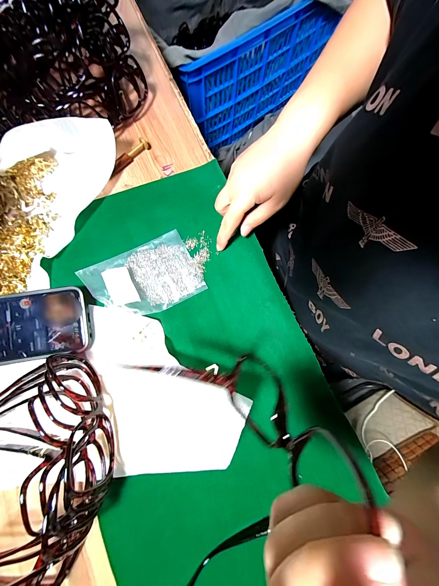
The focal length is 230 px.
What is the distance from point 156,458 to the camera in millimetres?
244

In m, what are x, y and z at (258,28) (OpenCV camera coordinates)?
(0.096, -0.648, 0.565)

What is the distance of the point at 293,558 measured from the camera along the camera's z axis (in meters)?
0.075

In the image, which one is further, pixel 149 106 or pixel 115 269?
pixel 149 106

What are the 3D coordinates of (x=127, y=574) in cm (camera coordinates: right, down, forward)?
(-9.6, 29.2, 23.9)

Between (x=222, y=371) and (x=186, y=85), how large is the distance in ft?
2.226

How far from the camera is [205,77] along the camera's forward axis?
1.910ft

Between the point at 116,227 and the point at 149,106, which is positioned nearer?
the point at 116,227

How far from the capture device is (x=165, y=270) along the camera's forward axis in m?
0.299

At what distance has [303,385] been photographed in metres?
0.270

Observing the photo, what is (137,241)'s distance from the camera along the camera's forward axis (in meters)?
0.310

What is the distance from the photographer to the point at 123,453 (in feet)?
0.784

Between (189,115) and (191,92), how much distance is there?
0.338 m

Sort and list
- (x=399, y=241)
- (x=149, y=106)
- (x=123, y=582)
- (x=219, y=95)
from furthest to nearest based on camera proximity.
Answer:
1. (x=219, y=95)
2. (x=149, y=106)
3. (x=123, y=582)
4. (x=399, y=241)

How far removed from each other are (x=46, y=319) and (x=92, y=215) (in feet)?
0.477

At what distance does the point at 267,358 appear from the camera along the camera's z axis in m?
0.283

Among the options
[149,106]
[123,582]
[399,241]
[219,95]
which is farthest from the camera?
[219,95]

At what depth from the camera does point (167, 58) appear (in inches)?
20.74

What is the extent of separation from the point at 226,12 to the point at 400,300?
4.239ft

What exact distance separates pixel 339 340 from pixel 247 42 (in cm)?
75.2

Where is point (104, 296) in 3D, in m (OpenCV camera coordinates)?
(-0.138, 0.004, 0.276)

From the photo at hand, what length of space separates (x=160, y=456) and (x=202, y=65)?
0.775 meters

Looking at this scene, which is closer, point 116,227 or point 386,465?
point 116,227
